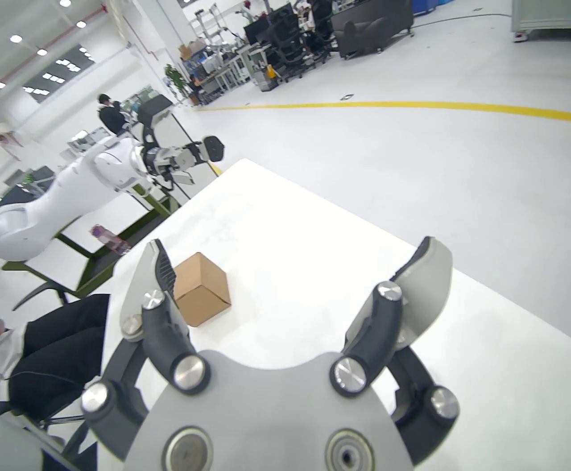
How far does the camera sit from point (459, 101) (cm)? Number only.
143.7
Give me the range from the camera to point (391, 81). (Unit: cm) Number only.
208.5
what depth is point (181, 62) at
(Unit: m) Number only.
3.795
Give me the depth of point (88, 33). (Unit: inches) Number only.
169.3
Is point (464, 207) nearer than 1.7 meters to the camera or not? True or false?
true
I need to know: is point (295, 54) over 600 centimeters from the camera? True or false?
false
